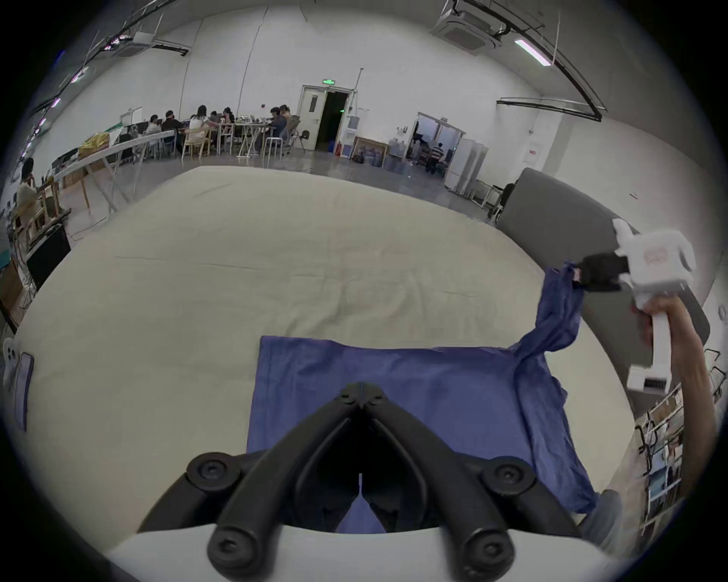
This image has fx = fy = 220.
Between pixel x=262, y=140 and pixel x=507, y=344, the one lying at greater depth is pixel x=262, y=140.
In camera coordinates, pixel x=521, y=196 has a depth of 106 cm.
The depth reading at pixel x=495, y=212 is 447 cm.
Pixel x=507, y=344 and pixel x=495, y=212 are 544 cm apart.
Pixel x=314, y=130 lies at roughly 525 cm from the camera.
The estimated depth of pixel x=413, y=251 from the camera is 59 cm.
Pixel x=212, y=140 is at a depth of 343 cm.
